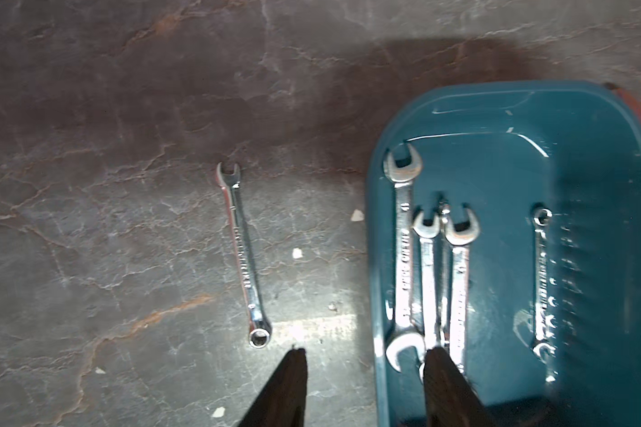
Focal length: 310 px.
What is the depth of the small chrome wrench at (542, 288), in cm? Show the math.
Physical size ≈ 11.2 cm
Edges: (541, 206), (543, 357)
Apparent size = sqrt((543 - 541)^2 + (357 - 206)^2) = 151 px
Depth = focal length * physical size / apparent size = 310 * 11.2 / 151 = 23.0 cm
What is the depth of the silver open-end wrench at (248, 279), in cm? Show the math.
Physical size ≈ 11.5 cm
Edges: (228, 174), (262, 347)
Apparent size = sqrt((262 - 228)^2 + (347 - 174)^2) = 176 px
Depth = focal length * physical size / apparent size = 310 * 11.5 / 176 = 20.3 cm
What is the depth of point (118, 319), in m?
0.20
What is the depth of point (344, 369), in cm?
22.3
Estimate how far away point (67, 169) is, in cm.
19.1
